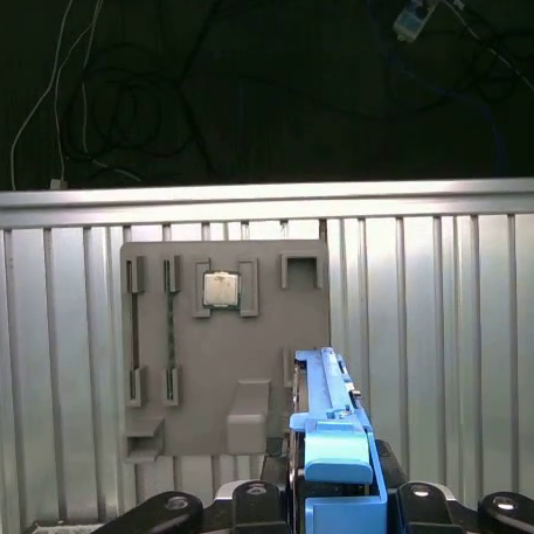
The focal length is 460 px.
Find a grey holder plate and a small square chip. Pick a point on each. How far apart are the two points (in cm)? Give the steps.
Grey holder plate: pixel (223, 368), depth ≈ 46.9 cm
Small square chip: pixel (220, 290), depth ≈ 45.4 cm
Gap across the image ≈ 8.0 cm
Depth gap = 46.9 - 45.4 = 1.5 cm
Distance = √(gap across the image² + depth gap²) = √(8.0² + 1.5²) = 8.1 cm
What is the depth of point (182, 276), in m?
0.460
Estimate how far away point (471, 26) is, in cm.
131.6
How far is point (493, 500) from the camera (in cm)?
10.6
